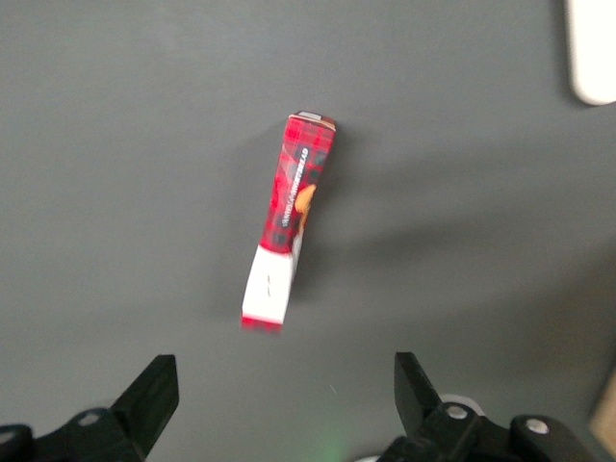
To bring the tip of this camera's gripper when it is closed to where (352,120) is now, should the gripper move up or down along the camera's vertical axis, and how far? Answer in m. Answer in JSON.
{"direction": "up", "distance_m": 0.174}

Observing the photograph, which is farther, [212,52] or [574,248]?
[574,248]

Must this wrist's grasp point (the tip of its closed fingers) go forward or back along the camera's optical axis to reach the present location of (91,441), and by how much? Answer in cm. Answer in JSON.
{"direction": "back", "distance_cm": 7.0}

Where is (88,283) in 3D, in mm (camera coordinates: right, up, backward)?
(-276, -59, -460)

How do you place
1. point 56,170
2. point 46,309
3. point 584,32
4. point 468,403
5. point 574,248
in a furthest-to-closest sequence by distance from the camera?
point 468,403 > point 46,309 > point 574,248 > point 56,170 > point 584,32

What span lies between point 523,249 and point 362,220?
0.198 meters

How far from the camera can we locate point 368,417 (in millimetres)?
536

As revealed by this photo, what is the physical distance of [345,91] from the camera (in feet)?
1.256

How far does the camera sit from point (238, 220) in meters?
0.432

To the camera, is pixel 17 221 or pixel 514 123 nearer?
pixel 514 123

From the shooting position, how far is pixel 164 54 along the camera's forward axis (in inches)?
14.62

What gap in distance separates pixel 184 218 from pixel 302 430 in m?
0.352

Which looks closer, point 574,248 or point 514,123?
point 514,123

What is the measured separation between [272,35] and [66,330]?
444 mm

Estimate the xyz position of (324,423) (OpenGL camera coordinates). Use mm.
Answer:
(21, -273, -540)

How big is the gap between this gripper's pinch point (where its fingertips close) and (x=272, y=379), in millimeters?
380

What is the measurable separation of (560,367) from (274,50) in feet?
1.775

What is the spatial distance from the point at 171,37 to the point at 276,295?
277 mm

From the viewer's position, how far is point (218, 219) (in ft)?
1.415

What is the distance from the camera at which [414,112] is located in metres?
0.390

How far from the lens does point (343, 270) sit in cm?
45.5

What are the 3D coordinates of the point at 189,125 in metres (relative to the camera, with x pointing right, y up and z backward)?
(-0.129, 0.117, -0.395)

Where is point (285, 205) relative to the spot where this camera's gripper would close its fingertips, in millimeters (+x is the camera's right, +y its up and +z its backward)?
(-10, 79, -162)

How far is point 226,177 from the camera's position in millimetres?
414

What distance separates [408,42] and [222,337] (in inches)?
15.97

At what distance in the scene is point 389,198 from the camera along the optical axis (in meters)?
0.423

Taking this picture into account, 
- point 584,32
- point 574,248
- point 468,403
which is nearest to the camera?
point 584,32
